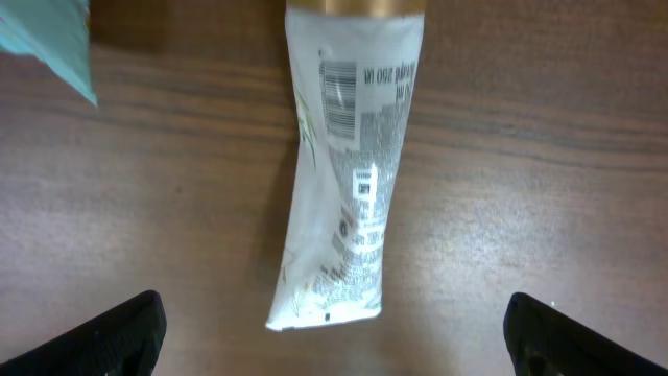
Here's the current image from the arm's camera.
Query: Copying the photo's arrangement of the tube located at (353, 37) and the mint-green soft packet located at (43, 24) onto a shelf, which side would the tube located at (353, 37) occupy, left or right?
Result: Right
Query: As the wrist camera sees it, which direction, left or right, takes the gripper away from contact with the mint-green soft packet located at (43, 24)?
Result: Right
